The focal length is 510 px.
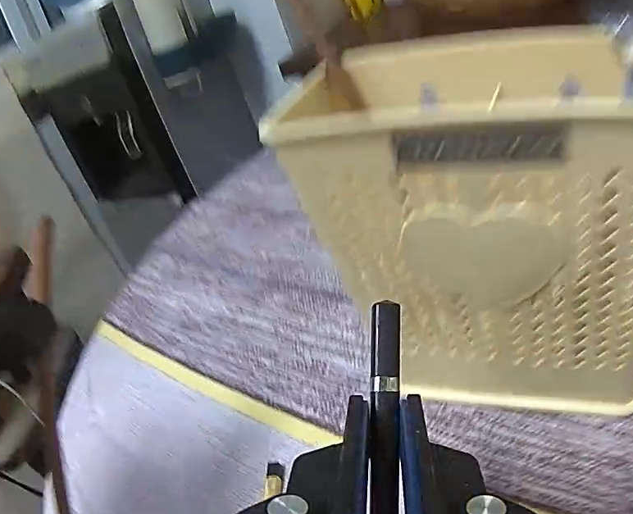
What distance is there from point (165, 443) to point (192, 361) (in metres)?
0.066

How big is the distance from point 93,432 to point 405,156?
28.8 cm

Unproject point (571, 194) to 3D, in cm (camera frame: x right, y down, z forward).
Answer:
(7.4, -1.9, 13.4)

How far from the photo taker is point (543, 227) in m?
0.145

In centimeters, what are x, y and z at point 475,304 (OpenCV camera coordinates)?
(6.0, 1.8, 18.4)

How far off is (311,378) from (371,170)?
0.158 meters

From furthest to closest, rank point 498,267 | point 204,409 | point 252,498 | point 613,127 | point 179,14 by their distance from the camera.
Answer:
1. point 179,14
2. point 204,409
3. point 252,498
4. point 498,267
5. point 613,127

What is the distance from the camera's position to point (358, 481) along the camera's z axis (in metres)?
0.086

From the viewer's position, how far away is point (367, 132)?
15.0 cm

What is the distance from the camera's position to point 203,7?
95.2 cm

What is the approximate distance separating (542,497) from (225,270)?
289 mm

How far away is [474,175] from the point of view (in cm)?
14.5

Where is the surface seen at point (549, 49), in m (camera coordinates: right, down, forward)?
(0.086, -0.081, 0.167)

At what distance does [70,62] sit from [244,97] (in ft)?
1.334

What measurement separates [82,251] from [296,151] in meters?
1.104

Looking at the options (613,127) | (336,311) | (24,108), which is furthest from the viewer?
(24,108)

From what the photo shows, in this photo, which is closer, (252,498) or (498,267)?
(498,267)

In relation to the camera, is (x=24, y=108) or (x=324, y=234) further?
(x=24, y=108)

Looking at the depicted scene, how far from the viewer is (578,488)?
17.7 cm

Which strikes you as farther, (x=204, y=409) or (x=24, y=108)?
(x=24, y=108)

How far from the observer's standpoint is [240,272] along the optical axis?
1.280 ft

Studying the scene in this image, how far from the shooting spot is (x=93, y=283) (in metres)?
1.148

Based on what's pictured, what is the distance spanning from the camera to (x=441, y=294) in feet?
0.617
